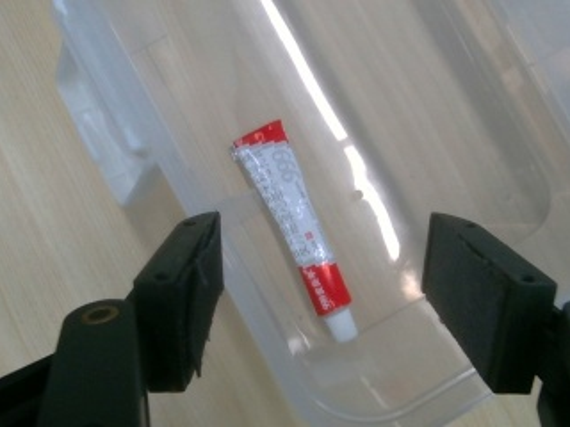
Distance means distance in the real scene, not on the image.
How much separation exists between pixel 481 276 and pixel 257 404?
18.5cm

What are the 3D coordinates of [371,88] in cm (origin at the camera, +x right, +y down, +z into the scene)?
(5.2, -7.6, 23.3)

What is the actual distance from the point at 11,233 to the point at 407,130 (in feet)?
0.795

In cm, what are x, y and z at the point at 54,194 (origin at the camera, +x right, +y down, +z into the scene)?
(-13.6, -1.1, 22.9)

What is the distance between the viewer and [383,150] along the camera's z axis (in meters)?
0.231

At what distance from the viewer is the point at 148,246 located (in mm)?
227

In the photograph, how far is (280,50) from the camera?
0.233 m

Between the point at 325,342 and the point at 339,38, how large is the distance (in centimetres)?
18.3

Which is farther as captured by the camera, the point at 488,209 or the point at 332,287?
the point at 488,209

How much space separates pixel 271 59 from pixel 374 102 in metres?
0.067

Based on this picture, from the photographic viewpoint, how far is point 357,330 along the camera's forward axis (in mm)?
227

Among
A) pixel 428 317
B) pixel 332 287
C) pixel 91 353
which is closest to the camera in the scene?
pixel 91 353

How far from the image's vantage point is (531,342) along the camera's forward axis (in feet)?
0.231

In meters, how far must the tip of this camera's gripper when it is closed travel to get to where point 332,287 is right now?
0.102

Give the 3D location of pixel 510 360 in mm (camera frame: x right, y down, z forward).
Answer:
(42, 28, 72)

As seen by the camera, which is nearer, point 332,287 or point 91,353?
point 91,353

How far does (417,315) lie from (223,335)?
0.377ft

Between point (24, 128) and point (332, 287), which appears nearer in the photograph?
point (332, 287)

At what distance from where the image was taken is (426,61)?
0.234 metres

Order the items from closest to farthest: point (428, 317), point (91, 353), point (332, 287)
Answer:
point (91, 353)
point (332, 287)
point (428, 317)

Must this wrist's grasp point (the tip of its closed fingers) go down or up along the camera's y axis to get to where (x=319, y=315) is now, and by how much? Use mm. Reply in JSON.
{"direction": "down", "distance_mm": 49}

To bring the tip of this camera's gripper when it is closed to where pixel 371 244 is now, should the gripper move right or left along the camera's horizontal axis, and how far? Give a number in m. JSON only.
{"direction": "right", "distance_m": 0.041}

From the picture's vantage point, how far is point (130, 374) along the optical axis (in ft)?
0.176

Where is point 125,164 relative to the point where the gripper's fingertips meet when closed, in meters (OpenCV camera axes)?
(-0.079, -0.028, 0.055)

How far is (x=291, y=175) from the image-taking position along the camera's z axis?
0.702 ft

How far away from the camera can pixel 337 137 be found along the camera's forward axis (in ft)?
0.759

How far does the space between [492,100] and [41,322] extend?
0.299 metres
